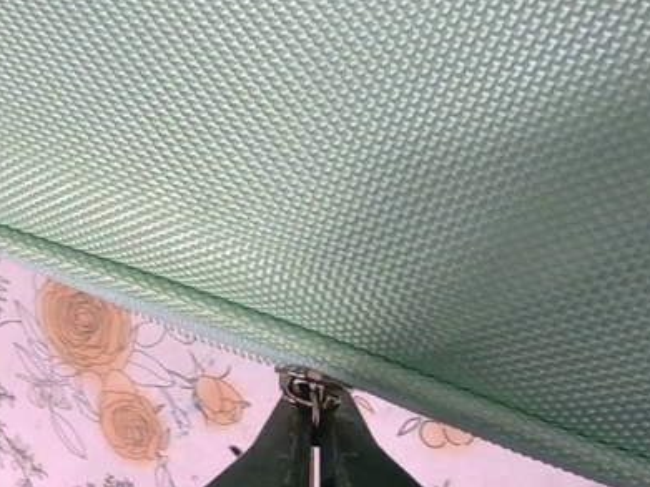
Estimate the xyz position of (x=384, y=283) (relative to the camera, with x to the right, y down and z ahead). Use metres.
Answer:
(0.009, 0.006, 0.106)

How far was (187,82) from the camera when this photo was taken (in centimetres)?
11.2

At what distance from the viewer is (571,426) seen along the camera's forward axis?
10.4cm

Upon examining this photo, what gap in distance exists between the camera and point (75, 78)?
0.118 metres

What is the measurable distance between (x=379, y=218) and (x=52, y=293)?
186 mm

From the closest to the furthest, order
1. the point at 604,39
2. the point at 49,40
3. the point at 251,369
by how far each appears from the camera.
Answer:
the point at 604,39, the point at 49,40, the point at 251,369

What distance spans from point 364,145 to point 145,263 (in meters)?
0.042

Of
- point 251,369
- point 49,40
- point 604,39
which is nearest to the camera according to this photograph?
point 604,39

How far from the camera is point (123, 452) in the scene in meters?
0.258

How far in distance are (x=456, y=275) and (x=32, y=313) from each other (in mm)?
203

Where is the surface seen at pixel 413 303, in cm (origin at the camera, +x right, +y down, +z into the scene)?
(1.3, 0.9, 10.6)

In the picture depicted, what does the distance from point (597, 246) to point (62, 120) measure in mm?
85

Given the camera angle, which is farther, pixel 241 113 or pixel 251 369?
pixel 251 369

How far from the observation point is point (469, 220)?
0.332 feet

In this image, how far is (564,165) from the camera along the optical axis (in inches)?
3.79

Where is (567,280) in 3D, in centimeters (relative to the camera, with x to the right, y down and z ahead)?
(3.3, 0.5, 9.9)

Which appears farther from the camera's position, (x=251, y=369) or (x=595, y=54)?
(x=251, y=369)

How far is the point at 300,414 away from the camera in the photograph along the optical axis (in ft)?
0.392

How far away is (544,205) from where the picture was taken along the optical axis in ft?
0.321

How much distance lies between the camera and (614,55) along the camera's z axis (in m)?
0.092

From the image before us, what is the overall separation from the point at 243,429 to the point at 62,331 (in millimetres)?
77

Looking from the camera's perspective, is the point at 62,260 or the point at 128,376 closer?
the point at 62,260

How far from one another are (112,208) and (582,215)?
0.240 ft
